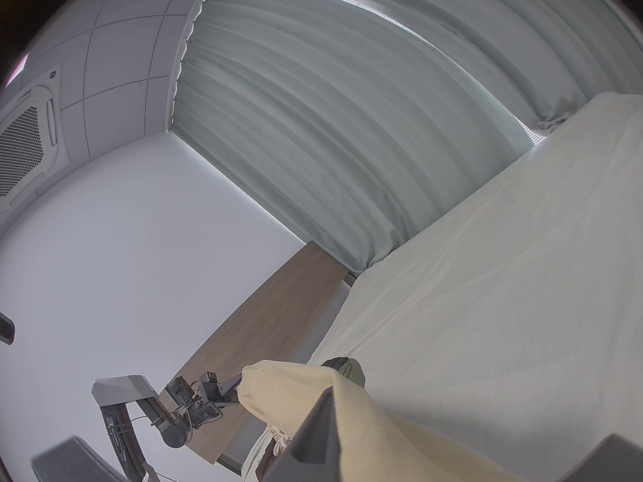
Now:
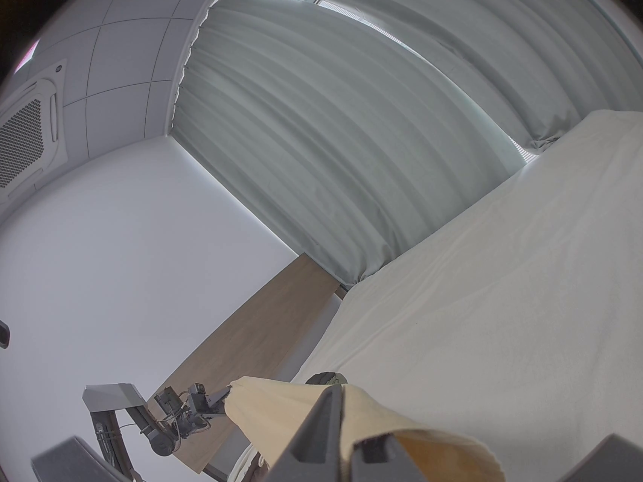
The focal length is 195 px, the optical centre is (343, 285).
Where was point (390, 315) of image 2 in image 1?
[401, 298]
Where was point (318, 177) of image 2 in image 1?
[323, 163]
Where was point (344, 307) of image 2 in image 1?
[354, 294]
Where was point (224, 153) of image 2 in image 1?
[227, 144]
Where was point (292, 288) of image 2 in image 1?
[301, 276]
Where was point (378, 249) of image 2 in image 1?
[386, 234]
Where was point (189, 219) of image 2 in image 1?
[195, 212]
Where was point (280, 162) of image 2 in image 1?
[284, 150]
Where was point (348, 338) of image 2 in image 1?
[359, 323]
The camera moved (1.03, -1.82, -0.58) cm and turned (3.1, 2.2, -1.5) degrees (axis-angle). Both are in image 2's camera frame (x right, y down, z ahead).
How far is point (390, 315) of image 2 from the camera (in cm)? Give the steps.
Same point in image 1: (401, 298)
Lens distortion: small
Without the rotation = (401, 298) rotated by (-3.1, -2.2, 1.5) degrees = (393, 310)
Disparity in y = 310 - 315 = -5 px, too small to triangulate
Estimated depth ≈ 70.5 cm
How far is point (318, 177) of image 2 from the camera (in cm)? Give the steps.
Same point in image 1: (323, 163)
Lens distortion: too large to triangulate
Estimated depth ≈ 113.5 cm
